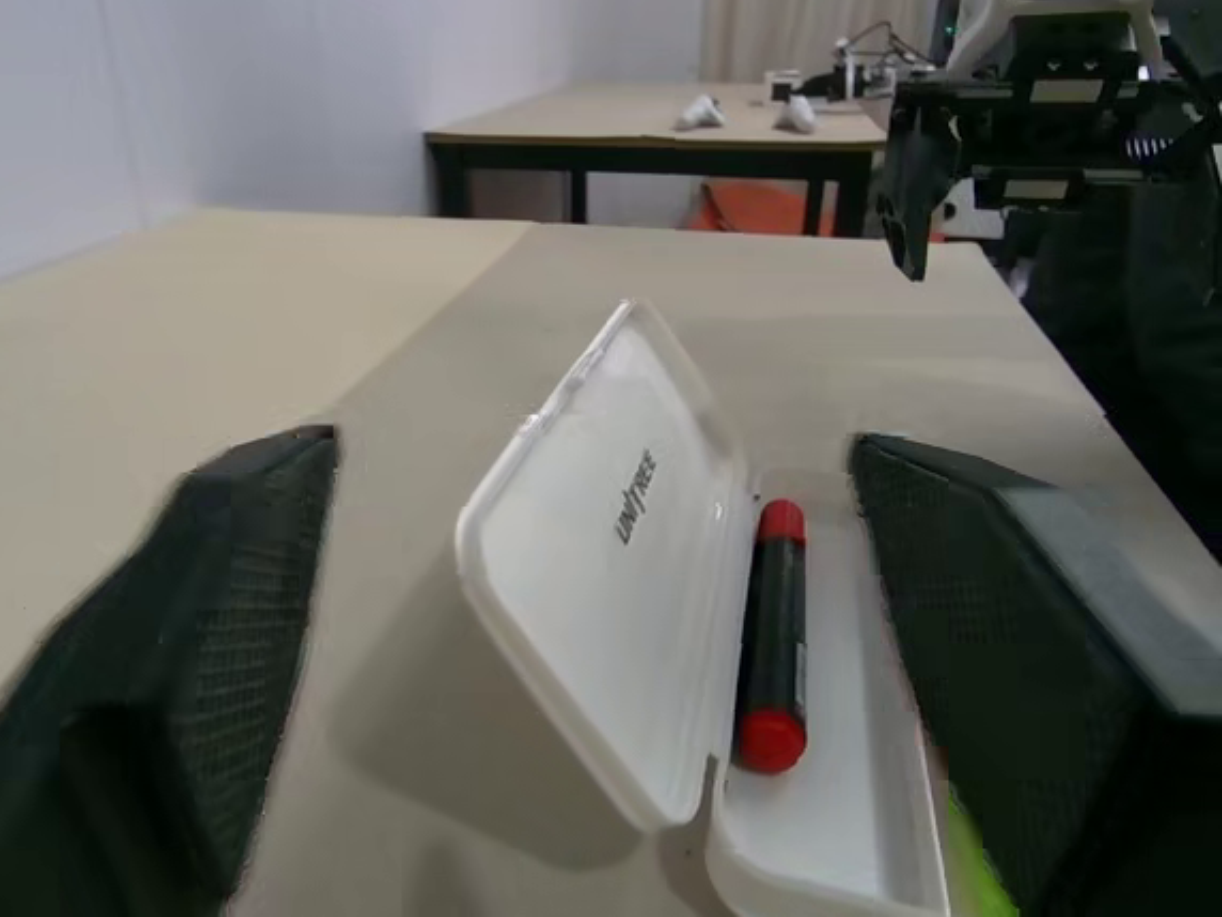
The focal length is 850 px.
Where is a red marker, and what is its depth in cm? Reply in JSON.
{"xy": [774, 736], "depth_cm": 22.5}
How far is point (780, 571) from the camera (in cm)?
28.5
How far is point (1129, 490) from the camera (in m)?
0.365
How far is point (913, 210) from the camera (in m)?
0.283
